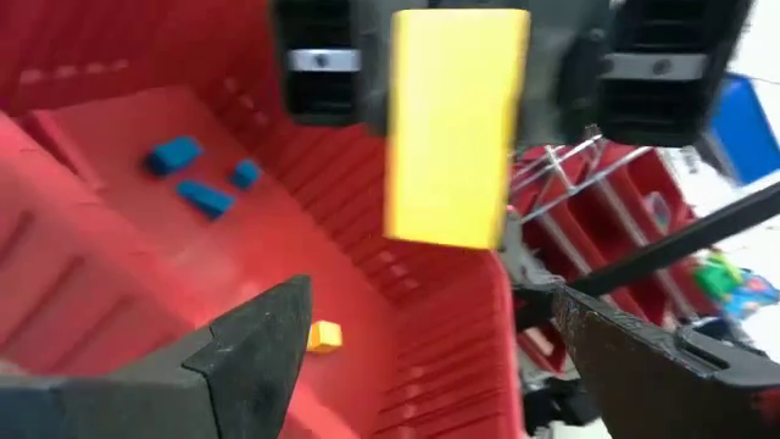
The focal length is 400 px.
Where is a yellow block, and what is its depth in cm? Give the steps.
Location: (458, 46)
Edges: (390, 123), (513, 130)
Size in the image = √((513 - 390)² + (130 - 123)²) = 123 px
Actual size ≈ 3.2 cm
Distance from the camera = focal length × actual size / size in the image = 400 × 3.2 / 123 = 10.4 cm
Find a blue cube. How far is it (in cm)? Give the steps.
Location: (174, 154)
Edges: (148, 166), (199, 145)
Size in the image = √((199 - 148)² + (166 - 145)²) = 55 px
Actual size ≈ 6.6 cm
Distance from the camera = focal length × actual size / size in the image = 400 × 6.6 / 55 = 48.0 cm
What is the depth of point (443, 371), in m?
0.52
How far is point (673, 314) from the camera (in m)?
2.28
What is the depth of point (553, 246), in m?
2.26
